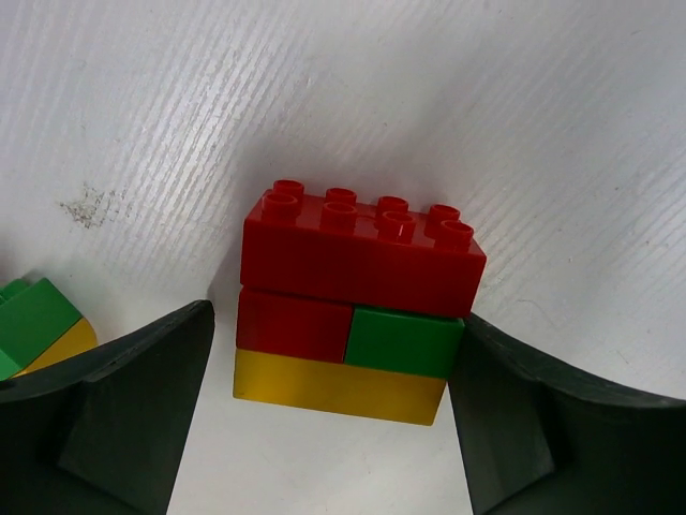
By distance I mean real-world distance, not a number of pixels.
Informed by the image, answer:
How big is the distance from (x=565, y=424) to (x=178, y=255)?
0.124m

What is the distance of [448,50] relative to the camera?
0.379 ft

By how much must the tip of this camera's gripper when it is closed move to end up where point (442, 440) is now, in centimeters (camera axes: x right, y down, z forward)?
(4.9, 5.8, 2.7)

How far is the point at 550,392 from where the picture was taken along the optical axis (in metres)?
0.073

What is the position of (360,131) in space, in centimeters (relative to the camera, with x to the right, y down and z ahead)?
(0.7, -4.0, 12.5)

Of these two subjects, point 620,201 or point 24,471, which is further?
point 620,201

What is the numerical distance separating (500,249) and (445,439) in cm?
8.7

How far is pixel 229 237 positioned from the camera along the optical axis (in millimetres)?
141

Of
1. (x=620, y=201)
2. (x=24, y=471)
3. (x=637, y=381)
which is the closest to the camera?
(x=24, y=471)

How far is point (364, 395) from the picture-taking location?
5.17 inches

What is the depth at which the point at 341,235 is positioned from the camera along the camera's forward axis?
11.0cm

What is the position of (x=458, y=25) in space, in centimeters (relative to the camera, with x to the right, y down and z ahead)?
(3.3, -6.5, 11.3)

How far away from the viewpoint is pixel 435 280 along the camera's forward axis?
0.115 meters

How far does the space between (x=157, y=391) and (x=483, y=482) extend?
0.085m

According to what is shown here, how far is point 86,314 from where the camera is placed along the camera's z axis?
0.155m

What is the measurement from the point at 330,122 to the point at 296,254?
42 mm

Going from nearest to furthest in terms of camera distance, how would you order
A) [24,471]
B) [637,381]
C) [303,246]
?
[24,471] → [303,246] → [637,381]

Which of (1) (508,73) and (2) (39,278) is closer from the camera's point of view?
(1) (508,73)

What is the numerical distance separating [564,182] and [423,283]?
5.8 cm

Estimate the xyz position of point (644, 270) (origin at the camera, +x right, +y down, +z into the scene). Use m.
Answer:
(0.104, 0.002, 0.141)

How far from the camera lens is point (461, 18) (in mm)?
112

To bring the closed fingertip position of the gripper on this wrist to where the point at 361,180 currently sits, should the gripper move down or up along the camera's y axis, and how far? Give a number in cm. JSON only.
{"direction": "up", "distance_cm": 4.3}

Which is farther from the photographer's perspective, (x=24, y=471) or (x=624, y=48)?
(x=624, y=48)

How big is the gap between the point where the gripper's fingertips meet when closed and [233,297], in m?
0.033

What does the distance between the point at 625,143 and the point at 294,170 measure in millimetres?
100

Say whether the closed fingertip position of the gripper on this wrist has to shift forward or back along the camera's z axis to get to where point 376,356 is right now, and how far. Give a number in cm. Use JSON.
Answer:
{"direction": "back", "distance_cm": 2.5}

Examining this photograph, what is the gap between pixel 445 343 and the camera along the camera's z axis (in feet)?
0.401
